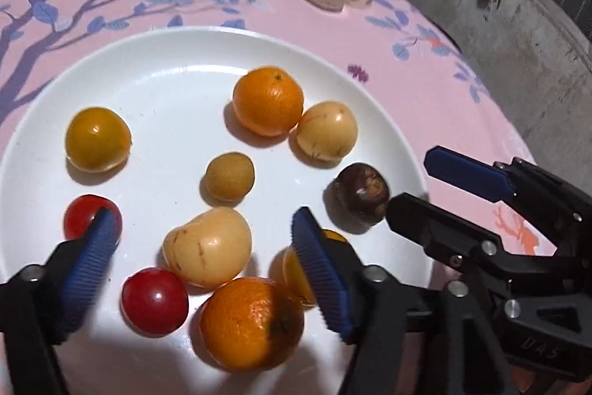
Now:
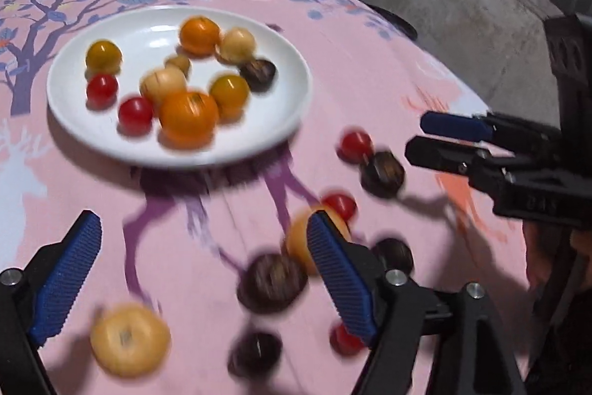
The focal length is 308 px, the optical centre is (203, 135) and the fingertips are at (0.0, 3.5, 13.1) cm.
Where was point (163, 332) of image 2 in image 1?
out of view
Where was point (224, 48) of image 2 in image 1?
[310, 136]
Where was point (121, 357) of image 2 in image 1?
out of view
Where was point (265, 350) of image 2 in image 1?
out of view
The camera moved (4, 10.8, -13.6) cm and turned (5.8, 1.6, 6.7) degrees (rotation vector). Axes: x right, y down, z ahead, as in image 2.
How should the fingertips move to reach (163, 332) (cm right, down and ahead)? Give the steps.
Match in image 1: out of view, so can't triangulate
Estimated depth ≈ 13.8 cm
Right of the camera ≈ -2.1 cm
Down from the camera ≈ 10.4 cm
From the fingertips = (right, down, depth) - fingertips = (-2.1, 10.4, 13.8) - (0.0, 3.5, 13.1) = (-2.1, 6.9, 0.7) cm
Would the fingertips close on that exact spot? no
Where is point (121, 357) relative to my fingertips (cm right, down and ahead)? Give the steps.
Match in image 1: out of view, so can't triangulate
Estimated depth ≈ 12.2 cm
Right of the camera ≈ -4.1 cm
Down from the camera ≈ 11.2 cm
From the fingertips = (right, down, depth) - fingertips = (-4.1, 11.2, 12.2) - (0.0, 3.5, 13.1) = (-4.1, 7.7, -0.9) cm
Would the fingertips close on that exact spot? no
